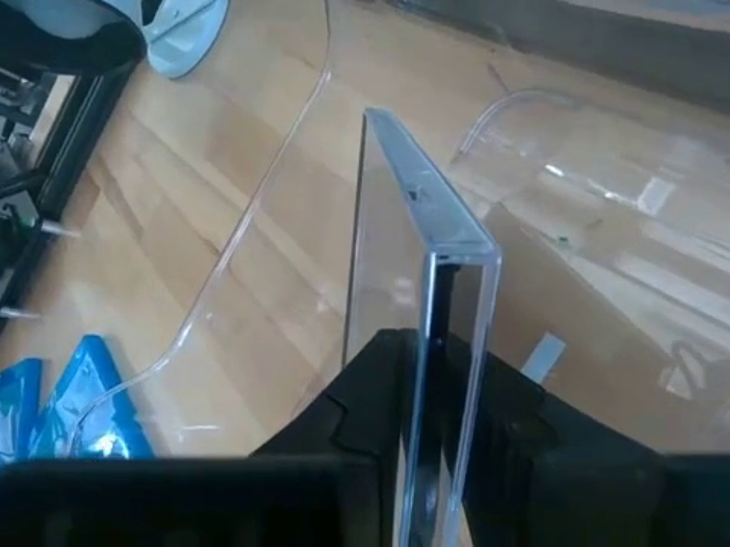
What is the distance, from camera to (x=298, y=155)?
12.51 inches

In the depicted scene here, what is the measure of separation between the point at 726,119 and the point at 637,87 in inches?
1.42

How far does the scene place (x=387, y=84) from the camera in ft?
0.936

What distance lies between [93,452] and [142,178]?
227mm

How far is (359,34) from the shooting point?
0.309m

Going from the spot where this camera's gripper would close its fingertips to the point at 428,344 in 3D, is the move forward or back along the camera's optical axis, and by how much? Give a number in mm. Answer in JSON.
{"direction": "back", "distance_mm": 29}

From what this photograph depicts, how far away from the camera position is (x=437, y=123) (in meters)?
0.257

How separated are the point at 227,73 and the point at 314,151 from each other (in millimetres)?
138

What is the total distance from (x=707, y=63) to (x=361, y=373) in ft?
0.620

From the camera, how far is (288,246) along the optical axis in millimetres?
304

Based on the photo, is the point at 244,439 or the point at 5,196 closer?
the point at 244,439

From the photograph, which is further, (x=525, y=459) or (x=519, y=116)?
(x=519, y=116)

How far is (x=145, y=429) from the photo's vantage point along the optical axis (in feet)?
1.154

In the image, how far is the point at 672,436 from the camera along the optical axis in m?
0.163

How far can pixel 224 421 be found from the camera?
0.995ft

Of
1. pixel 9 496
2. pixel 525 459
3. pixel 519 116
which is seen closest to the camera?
pixel 9 496

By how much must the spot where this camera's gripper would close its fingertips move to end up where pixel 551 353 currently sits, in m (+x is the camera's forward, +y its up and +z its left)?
(0.086, -0.013, -0.061)

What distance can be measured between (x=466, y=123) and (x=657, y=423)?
6.19 inches

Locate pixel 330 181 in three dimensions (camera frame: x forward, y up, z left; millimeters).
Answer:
(294, 54, 20)

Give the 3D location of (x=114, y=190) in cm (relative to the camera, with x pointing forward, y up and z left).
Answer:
(46.6, 7.7, 23.4)

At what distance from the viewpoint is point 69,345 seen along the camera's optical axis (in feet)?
1.486

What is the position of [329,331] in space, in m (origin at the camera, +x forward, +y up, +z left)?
(0.269, -0.032, 0.019)

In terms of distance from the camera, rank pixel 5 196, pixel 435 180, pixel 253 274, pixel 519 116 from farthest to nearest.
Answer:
pixel 5 196 → pixel 253 274 → pixel 519 116 → pixel 435 180

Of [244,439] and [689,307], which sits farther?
[244,439]

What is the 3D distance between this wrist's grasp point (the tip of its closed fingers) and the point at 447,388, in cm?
2.7

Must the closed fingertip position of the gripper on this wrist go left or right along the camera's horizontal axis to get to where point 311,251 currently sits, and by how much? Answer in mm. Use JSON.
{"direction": "left", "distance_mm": 44}

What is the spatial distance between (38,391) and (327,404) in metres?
0.506
